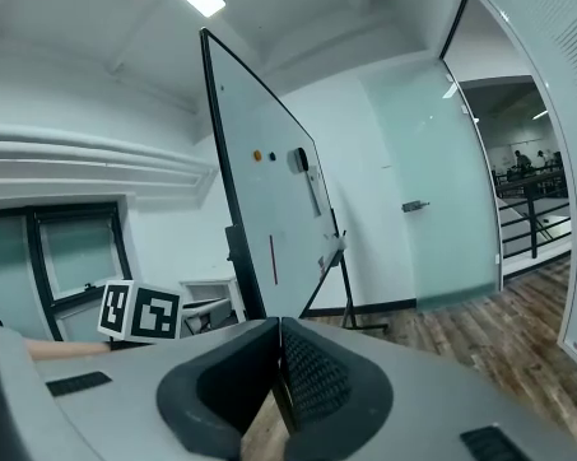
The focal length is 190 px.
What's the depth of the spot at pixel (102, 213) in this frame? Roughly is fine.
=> 1.57 metres from the camera.
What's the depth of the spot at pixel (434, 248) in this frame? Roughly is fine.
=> 1.56 metres from the camera.
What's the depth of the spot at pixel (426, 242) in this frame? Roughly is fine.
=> 1.59 metres from the camera.
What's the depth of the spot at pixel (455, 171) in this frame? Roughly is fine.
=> 1.39 metres from the camera.
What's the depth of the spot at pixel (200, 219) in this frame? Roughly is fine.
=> 2.55 metres from the camera.
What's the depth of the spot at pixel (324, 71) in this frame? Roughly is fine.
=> 1.80 metres from the camera.
